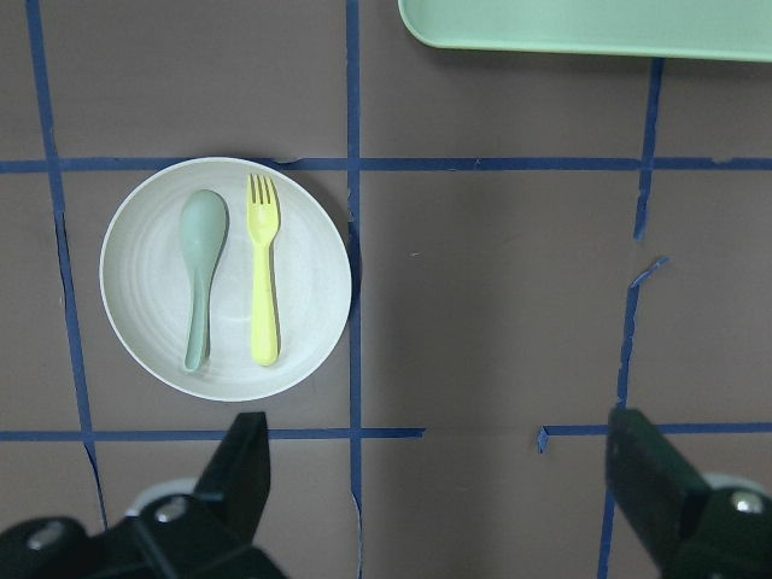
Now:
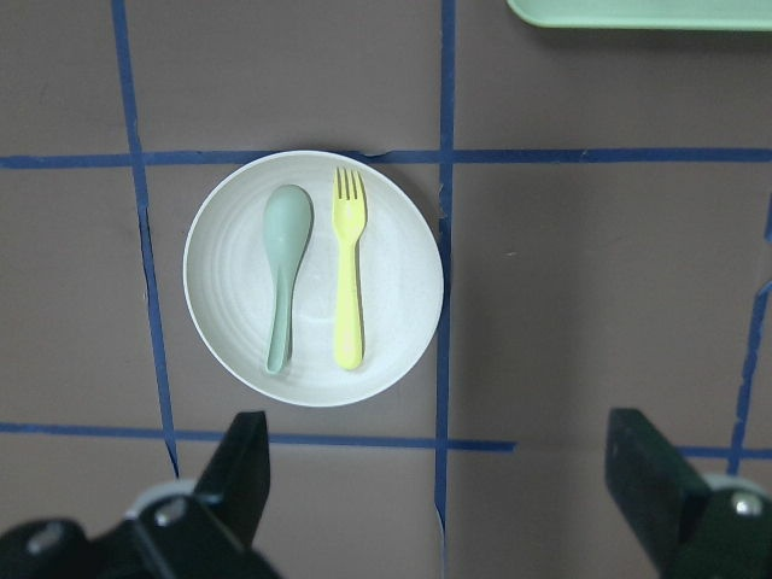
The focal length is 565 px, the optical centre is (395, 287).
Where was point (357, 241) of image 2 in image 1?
[271, 244]
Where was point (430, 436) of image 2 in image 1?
[344, 426]
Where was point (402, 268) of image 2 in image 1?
[314, 268]
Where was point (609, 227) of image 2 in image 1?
[501, 229]
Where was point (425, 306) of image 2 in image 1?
[336, 304]
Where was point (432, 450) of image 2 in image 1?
[347, 439]
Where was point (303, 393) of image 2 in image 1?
[221, 390]
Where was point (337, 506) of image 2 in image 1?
hidden
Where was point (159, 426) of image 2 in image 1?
[78, 428]
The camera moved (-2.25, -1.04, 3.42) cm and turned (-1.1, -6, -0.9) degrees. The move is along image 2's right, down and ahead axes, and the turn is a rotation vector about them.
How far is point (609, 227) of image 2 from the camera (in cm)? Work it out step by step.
Same point in image 1: (501, 229)
Lens distortion: small
With the camera's turn undone = (501, 229) rotated by (1.1, 6, 0.9) degrees = (565, 219)
Shift in x = 565 - 609 = -44 px
Pixels from centre = 565 - 395 = 170 px
Depth = (focal length · move right - pixels from centre · move ahead) / shift = (565 · (-2.25) - 170 · 3.42) / (-44) = (-1271.25 - 581.4) / (-44) = -1852.65 / (-44) = 42.1 cm
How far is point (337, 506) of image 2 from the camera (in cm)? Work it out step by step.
Same point in image 1: hidden, so can't triangulate
Estimated depth ≈ 50.5 cm
